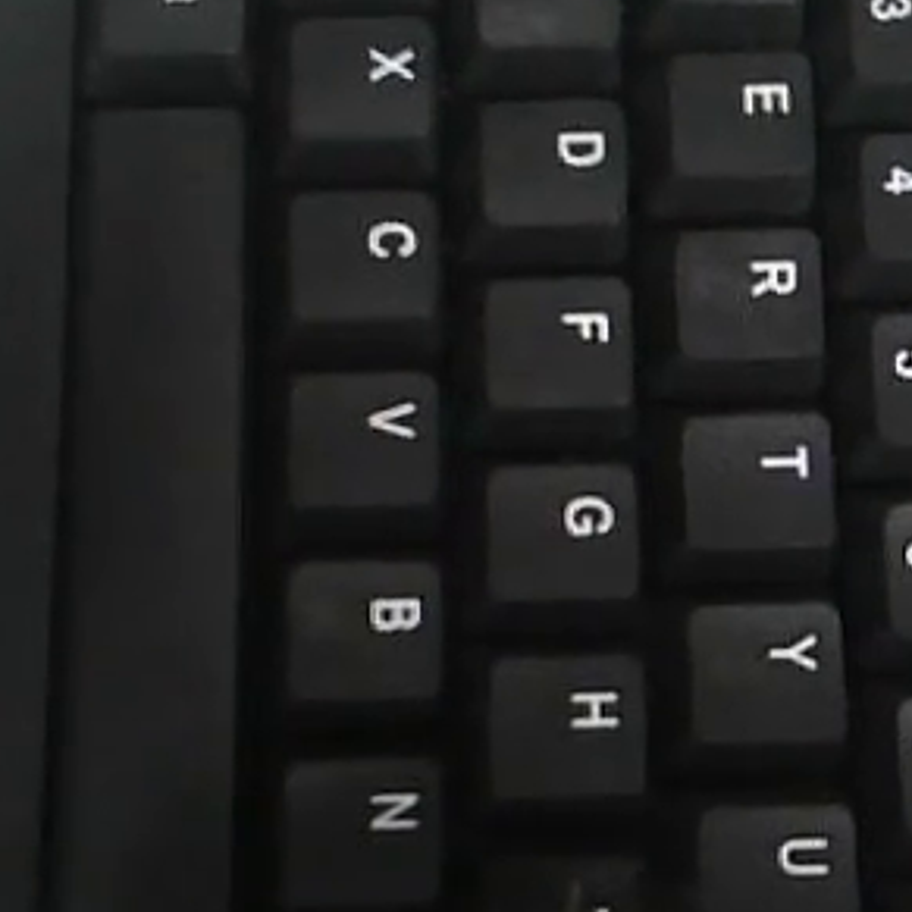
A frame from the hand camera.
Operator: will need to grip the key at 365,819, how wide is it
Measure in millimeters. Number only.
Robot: 14
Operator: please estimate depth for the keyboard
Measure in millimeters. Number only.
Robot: 153
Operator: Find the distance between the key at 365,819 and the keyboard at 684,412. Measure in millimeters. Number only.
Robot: 51
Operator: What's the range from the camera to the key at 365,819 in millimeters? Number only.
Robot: 142
